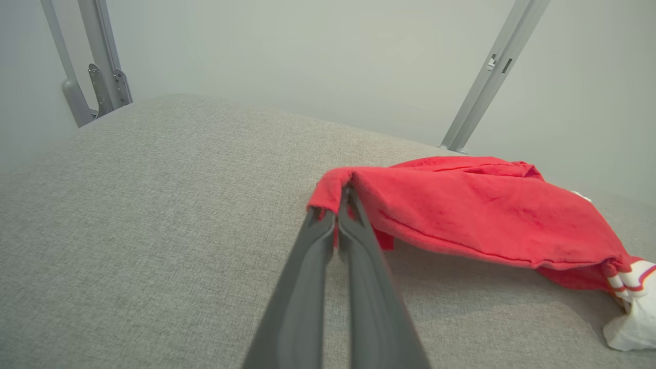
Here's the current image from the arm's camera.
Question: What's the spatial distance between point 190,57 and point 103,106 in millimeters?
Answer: 357 mm

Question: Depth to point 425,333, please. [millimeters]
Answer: 173 mm

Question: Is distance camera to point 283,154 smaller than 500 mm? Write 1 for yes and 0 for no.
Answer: 1

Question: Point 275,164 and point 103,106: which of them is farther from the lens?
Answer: point 103,106

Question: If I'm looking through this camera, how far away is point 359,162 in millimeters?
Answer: 318 mm

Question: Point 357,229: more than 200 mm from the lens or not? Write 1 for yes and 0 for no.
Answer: 0

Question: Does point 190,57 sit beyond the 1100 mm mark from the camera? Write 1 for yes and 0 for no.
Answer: 0

